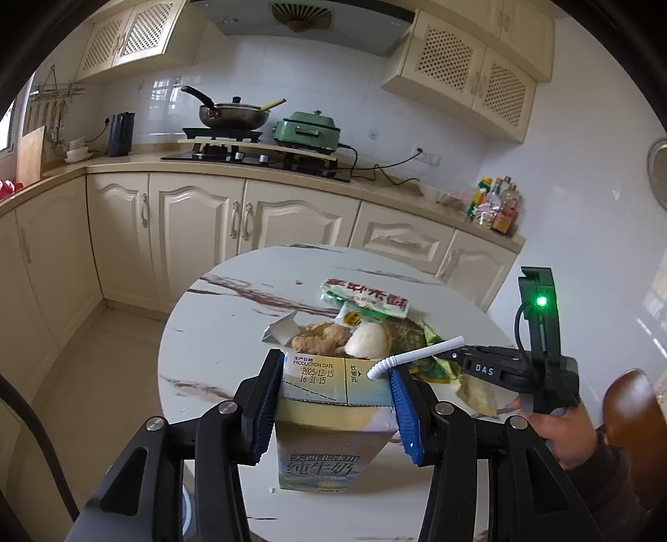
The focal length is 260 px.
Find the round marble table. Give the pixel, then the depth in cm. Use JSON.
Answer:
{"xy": [217, 333], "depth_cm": 28.4}

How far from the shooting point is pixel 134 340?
925 mm

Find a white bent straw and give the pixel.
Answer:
(417, 354)

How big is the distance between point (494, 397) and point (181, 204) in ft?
3.454

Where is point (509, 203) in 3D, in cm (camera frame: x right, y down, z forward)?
(80.4, -40.0, 95.0)

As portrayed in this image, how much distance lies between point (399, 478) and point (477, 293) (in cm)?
114.6

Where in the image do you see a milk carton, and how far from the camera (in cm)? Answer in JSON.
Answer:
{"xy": [321, 455], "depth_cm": 10.7}

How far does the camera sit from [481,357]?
0.209 m

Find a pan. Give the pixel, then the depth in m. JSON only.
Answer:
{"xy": [234, 114], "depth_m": 0.789}

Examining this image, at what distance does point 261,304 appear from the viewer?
1.160 feet

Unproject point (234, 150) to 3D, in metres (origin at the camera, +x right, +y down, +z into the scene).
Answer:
(-0.395, -0.554, 0.864)

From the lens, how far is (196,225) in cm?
86.0

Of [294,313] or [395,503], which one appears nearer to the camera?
[395,503]

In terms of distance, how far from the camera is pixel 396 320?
0.395 m

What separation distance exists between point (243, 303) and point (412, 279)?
354 mm

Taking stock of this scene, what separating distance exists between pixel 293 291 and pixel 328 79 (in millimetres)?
1264

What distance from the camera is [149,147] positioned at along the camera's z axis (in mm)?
1025

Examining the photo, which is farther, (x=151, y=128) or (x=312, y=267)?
(x=151, y=128)

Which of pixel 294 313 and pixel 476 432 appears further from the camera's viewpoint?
pixel 294 313

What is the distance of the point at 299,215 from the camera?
0.884m

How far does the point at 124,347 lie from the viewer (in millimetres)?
870
